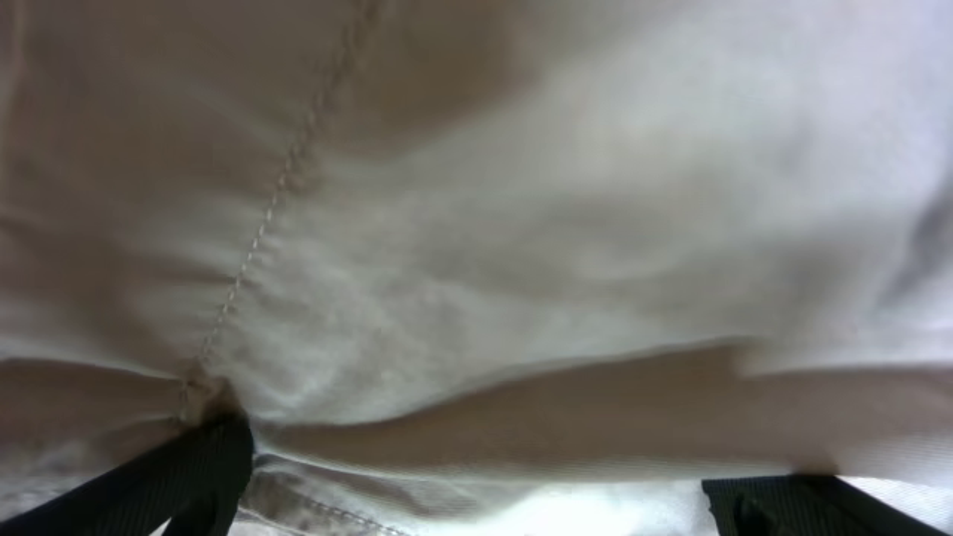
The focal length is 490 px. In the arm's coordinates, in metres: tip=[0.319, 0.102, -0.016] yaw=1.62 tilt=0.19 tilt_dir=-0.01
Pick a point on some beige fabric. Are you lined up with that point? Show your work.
Beige fabric: at (381, 215)
Going straight down, the gripper lands at: (473, 440)
Gap right in the image ≈ -0.014 m
Gap up in the image ≈ 0.048 m
Image right, in the arm's axes = (cos(yaw), sin(yaw)) = (cos(1.62), sin(1.62)) = (-0.049, 0.999)
Image up, in the arm's axes = (-sin(yaw), cos(yaw)) = (-0.999, -0.049)
Move = gap right · image right + gap up · image up = -0.014 · (-0.049, 0.999) + 0.048 · (-0.999, -0.049) = (-0.047, -0.016) m
Goal = tip + move = (0.319, 0.102) + (-0.047, -0.016) = (0.272, 0.086) m
Length of the move = √((-0.047)² + (-0.016)²) = 0.050 m
Lined up (within 0.02 m)? 0.050 ≥ 0.02, so no
